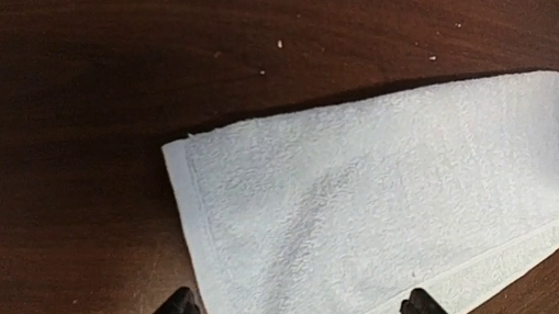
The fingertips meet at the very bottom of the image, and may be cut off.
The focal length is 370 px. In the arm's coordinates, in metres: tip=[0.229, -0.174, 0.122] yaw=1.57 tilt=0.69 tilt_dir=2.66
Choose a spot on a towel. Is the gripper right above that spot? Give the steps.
Towel: at (321, 213)
Going straight down, the gripper lands at: (229, 245)
Offset right in the picture ≈ 0.054 m
Offset up in the picture ≈ 0.018 m
Picture right, in the arm's axes = (cos(yaw), sin(yaw)) = (cos(1.57), sin(1.57)) = (0.001, 1.000)
Picture up, in the arm's axes = (-sin(yaw), cos(yaw)) = (-1.000, 0.001)
Move = offset right * picture right + offset up * picture up = 0.054 * (0.001, 1.000) + 0.018 * (-1.000, 0.001) = (-0.018, 0.054) m
Goal = tip + move = (0.229, -0.174) + (-0.018, 0.054) = (0.211, -0.120) m
Distance to move = sqrt((-0.018)^2 + 0.054^2) = 0.057 m
Lined up (within 0.02 m)? 0.057 >= 0.02, so no
